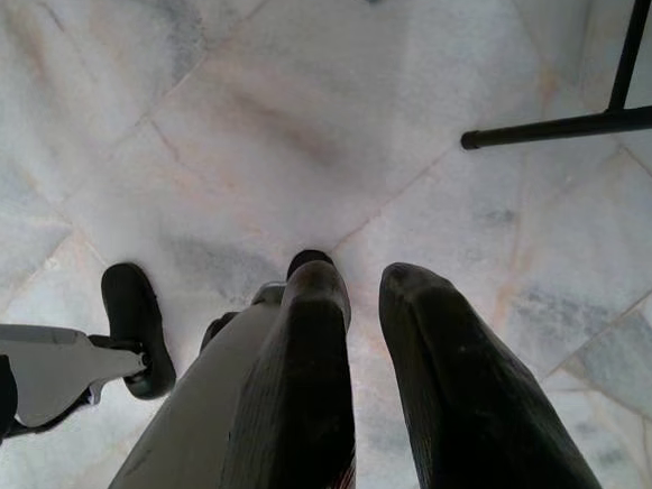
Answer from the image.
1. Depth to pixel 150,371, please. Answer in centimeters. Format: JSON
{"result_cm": 61.2}
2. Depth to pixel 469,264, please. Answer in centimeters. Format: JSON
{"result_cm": 63.8}
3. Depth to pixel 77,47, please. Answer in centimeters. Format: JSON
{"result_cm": 64.7}
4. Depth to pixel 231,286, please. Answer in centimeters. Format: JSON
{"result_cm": 64.5}
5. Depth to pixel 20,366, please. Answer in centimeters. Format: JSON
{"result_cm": 35.2}
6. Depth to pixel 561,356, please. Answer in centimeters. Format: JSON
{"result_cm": 64.7}
